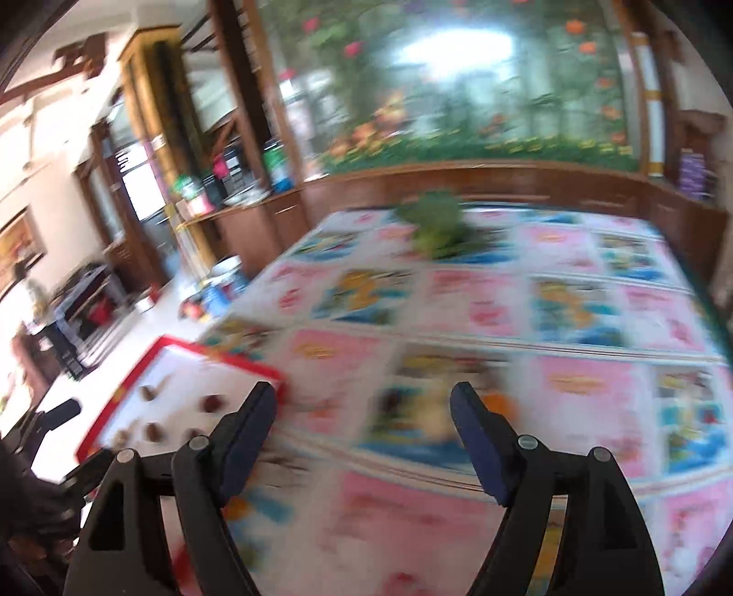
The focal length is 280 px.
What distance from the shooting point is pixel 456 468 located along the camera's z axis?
182 millimetres

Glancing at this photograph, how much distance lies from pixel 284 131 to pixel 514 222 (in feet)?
4.155

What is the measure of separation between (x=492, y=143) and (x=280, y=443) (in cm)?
128.6

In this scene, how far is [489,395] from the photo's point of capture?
222mm

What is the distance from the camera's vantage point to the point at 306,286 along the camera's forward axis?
17.46 inches

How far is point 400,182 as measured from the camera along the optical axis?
117.1cm

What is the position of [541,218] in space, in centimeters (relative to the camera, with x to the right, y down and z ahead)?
(33.0, -16.9, 42.8)

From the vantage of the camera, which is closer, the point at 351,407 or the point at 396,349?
the point at 351,407

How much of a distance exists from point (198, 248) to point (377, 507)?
217.1 centimetres

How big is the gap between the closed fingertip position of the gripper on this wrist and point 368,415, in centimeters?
12.5

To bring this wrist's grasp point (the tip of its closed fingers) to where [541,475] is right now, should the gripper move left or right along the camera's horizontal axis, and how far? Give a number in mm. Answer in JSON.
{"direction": "right", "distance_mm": 46}

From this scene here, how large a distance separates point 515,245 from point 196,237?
207.2 centimetres

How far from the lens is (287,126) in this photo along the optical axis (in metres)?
1.191

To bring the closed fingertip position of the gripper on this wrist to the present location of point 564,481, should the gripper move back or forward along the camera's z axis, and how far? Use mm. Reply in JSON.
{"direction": "back", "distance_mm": 75}

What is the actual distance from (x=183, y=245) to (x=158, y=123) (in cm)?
98.6

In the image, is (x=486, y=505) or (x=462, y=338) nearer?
(x=486, y=505)

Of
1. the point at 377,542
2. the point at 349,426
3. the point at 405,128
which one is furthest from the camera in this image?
the point at 405,128

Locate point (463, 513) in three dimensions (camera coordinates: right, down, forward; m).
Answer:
(0.070, 0.143, 0.152)

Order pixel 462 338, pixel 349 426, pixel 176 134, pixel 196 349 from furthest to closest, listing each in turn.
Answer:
pixel 176 134
pixel 196 349
pixel 462 338
pixel 349 426

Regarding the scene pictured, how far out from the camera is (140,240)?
101.08 inches

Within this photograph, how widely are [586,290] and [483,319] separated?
0.526 feet

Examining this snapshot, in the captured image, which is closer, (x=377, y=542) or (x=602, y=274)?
(x=377, y=542)

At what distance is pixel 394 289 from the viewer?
38.4cm

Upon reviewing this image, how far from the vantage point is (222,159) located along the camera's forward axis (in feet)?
4.914

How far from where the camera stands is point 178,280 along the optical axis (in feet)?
9.544

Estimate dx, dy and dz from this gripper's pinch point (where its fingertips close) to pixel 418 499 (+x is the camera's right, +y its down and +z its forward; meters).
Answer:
(0.039, 0.102, 0.040)

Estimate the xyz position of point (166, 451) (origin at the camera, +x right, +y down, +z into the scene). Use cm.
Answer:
(-21.6, 15.6, 22.6)
